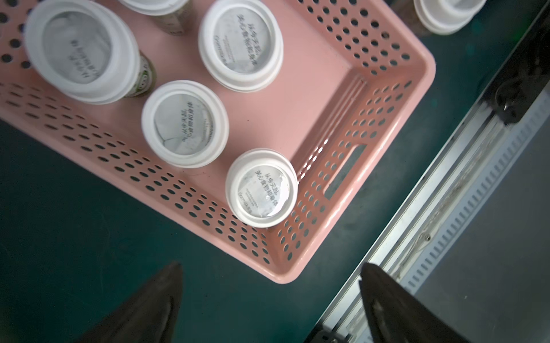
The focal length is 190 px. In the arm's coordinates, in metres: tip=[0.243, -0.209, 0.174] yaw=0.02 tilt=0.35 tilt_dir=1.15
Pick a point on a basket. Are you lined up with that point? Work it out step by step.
Basket: at (331, 113)
Going straight down, the gripper lands at: (258, 209)
Gap right in the image ≈ 0.103 m
Gap up in the image ≈ 0.091 m
Image right, in the arm's axes = (cos(yaw), sin(yaw)) = (cos(0.02), sin(0.02)) = (1.000, 0.020)
Image up, in the arm's axes = (-sin(yaw), cos(yaw)) = (-0.020, 1.000)
Move = gap right · image right + gap up · image up = 0.103 · (1.000, 0.020) + 0.091 · (-0.020, 1.000) = (0.101, 0.093) m
Goal = tip + move = (0.243, -0.209) + (0.101, 0.093) = (0.344, -0.116) m
Length of the move = √(0.101² + 0.093²) = 0.137 m
Lined up (within 0.02 m)? 0.137 ≥ 0.02, so no
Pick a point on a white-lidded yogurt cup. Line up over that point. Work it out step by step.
White-lidded yogurt cup: at (239, 32)
Going straight down, the gripper lands at: (258, 209)
Gap right in the image ≈ -0.013 m
Gap up in the image ≈ 0.139 m
Image right, in the arm's axes = (cos(yaw), sin(yaw)) = (cos(0.02), sin(0.02)) = (1.000, 0.020)
Image up, in the arm's axes = (-sin(yaw), cos(yaw)) = (-0.020, 1.000)
Move = gap right · image right + gap up · image up = -0.013 · (1.000, 0.020) + 0.139 · (-0.020, 1.000) = (-0.016, 0.139) m
Goal = tip + move = (0.243, -0.209) + (-0.016, 0.139) = (0.227, -0.070) m
Length of the move = √((-0.016)² + 0.139²) = 0.140 m
Lined up before moving (within 0.02 m)? 0.140 ≥ 0.02, so no
